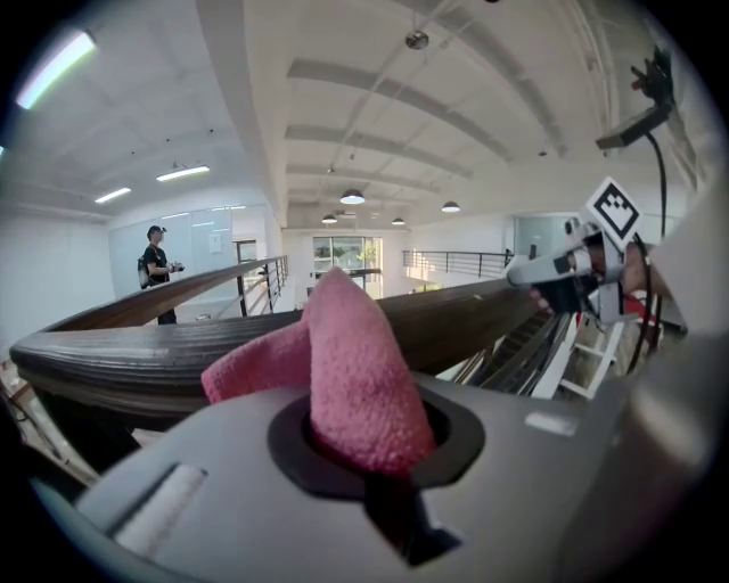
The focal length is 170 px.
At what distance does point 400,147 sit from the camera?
350.5 cm

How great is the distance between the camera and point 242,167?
119.96 inches

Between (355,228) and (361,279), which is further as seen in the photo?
(361,279)

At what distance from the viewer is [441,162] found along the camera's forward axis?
4.00 m

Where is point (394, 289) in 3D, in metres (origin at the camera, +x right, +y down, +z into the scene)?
(1.533, 0.327, 8.935)

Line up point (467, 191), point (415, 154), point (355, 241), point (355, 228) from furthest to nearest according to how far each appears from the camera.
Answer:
point (355, 241) → point (355, 228) → point (467, 191) → point (415, 154)

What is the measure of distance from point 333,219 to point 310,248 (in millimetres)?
2060

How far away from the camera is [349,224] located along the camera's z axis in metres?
7.36

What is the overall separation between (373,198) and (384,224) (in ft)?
4.75

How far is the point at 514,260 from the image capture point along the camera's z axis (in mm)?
3192

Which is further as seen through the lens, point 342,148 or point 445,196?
point 445,196

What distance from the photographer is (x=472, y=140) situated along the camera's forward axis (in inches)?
115.12

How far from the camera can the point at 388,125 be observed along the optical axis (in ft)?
9.06

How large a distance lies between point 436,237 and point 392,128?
476.1 centimetres

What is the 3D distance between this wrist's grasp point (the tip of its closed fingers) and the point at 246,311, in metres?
1.38

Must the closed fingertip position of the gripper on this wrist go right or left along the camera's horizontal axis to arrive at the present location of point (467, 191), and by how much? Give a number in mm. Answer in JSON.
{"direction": "right", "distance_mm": 3401}

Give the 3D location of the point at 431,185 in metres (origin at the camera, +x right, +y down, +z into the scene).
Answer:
(2.415, -3.642, 5.591)

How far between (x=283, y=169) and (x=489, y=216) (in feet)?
20.14

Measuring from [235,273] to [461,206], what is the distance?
6460 mm

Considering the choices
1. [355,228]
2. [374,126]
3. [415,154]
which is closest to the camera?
[374,126]

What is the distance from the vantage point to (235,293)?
144.83 inches

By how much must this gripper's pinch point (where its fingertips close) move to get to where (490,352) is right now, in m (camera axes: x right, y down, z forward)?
(2.646, 1.417, 2.923)

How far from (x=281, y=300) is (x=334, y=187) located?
4322mm

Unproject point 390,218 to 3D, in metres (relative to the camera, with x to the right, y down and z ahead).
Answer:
(1.134, -3.042, 7.604)

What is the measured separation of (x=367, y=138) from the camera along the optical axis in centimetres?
317.7

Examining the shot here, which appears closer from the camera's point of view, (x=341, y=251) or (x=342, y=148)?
(x=342, y=148)

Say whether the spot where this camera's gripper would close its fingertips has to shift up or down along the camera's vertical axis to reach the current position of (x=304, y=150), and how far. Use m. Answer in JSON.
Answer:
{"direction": "up", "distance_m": 3.204}
